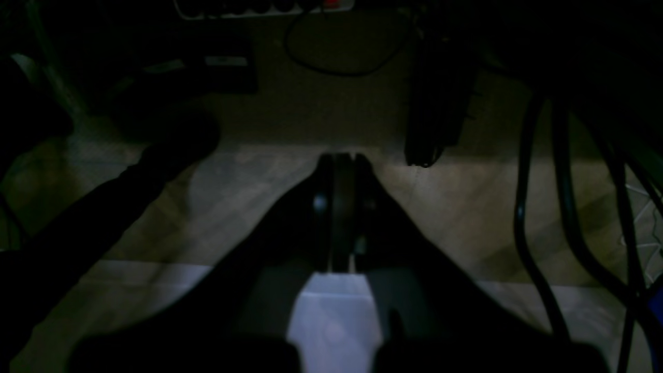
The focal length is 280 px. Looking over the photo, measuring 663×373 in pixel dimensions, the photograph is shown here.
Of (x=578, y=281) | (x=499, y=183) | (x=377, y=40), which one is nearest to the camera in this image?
(x=377, y=40)

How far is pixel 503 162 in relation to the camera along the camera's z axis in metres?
0.723

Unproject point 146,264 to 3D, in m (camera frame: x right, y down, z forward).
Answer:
(-0.764, 0.302, 1.120)

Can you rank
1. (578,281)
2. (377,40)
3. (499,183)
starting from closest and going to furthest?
(377,40), (499,183), (578,281)

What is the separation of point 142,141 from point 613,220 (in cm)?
136.7

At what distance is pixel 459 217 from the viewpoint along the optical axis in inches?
33.67

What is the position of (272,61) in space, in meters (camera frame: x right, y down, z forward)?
(-0.140, -0.276, 0.607)

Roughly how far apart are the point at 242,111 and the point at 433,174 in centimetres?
52.1

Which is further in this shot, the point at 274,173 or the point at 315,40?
the point at 274,173

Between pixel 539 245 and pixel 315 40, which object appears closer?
pixel 315 40

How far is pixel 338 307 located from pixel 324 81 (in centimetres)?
77.7

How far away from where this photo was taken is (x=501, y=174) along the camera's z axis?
29.40 inches

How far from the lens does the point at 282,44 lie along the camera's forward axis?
1.911ft

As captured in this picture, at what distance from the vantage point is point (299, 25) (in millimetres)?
557

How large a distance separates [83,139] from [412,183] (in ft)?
3.022

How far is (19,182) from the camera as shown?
89.9cm

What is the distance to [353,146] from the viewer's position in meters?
0.725

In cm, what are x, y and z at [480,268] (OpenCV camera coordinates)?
(51.3, 28.1, 100.2)

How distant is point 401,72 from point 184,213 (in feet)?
2.628

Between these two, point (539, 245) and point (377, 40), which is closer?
point (377, 40)

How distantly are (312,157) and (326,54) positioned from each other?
10.35 inches

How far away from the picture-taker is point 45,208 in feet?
3.173

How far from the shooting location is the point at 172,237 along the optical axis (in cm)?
102.5
